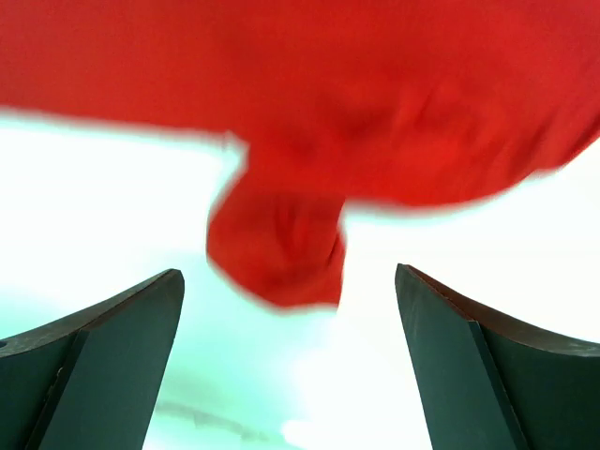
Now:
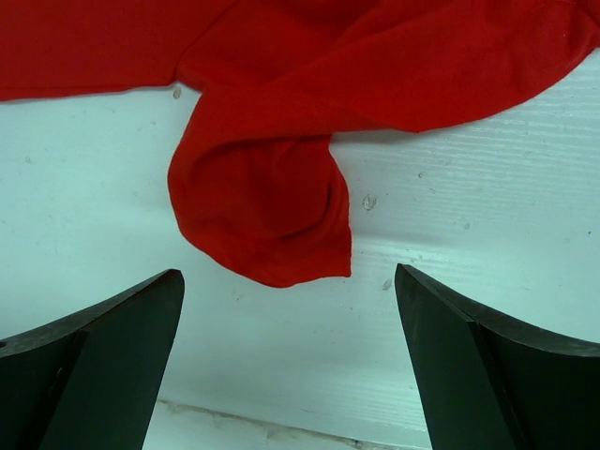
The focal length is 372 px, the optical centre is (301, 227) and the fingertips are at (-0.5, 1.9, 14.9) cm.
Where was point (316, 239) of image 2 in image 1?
[318, 275]
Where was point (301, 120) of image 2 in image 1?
[325, 185]
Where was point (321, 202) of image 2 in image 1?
[327, 247]
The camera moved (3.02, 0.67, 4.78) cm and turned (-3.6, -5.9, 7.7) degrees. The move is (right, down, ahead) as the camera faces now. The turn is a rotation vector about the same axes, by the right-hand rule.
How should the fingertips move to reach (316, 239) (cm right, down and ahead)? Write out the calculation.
In image 1: (318, 275)
Lens distortion: small
Corrected for the turn = (318, 275) rotated by (3.6, 5.9, -7.7) degrees = (361, 247)
Parallax in x = 361 − 316 = 45 px
Pixels from centre = 361 − 301 = 60 px
Depth = (focal length × move right − pixels from centre × move ahead) ÷ parallax = (372 × 3.02 − 60 × 4.78) ÷ 45 = (1123.44 − 286.8) ÷ 45 = 836.64 ÷ 45 = 18.6 cm
Right of the camera = (x − centre x) × depth ÷ focal length = (316 − 301) × 18.6 ÷ 372 = 0.8 cm
Down from the camera = (y − centre y) × depth ÷ focal length = (239 − 227) × 18.6 ÷ 372 = 0.6 cm
From the fingertips = (right, down, depth) − fingertips = (0.8, 0.6, 18.6) − (-0.5, 1.9, 14.9) = (1.3, -1.3, 3.7) cm
Between the fingers? no
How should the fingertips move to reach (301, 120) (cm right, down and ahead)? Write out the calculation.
In image 1: (325, 185)
Lens distortion: small
Corrected for the turn = (325, 185) rotated by (3.6, 5.9, -7.7) degrees = (357, 155)
Parallax in x = 357 − 301 = 56 px
Pixels from centre = 357 − 301 = 56 px
Depth = (focal length × move right − pixels from centre × move ahead) ÷ parallax = (372 × 3.02 − 56 × 4.78) ÷ 56 = (1123.44 − 267.68) ÷ 56 = 855.76 ÷ 56 = 15.3 cm
Right of the camera = (x − centre x) × depth ÷ focal length = (301 − 301) × 15.3 ÷ 372 = 0.0 cm
Down from the camera = (y − centre y) × depth ÷ focal length = (120 − 227) × 15.3 ÷ 372 = -4.4 cm
From the fingertips = (right, down, depth) − fingertips = (0.0, -4.4, 15.3) − (-0.5, 1.9, 14.9) = (0.5, -6.3, 0.4) cm
Between the fingers? no
